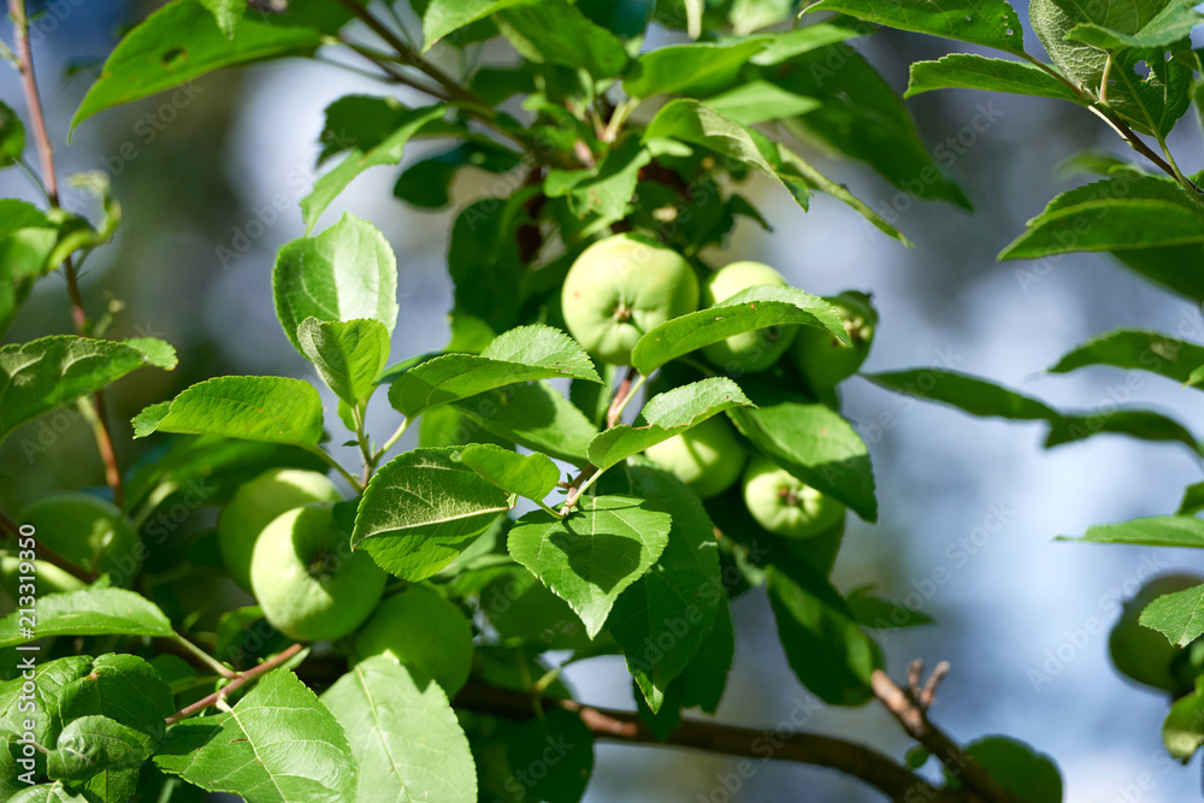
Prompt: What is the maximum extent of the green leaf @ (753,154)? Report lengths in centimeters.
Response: Approximately 9.3 cm

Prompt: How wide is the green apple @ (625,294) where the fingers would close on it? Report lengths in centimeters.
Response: Approximately 4.5 cm

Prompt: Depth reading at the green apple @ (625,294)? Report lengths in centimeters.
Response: Approximately 42.6 cm

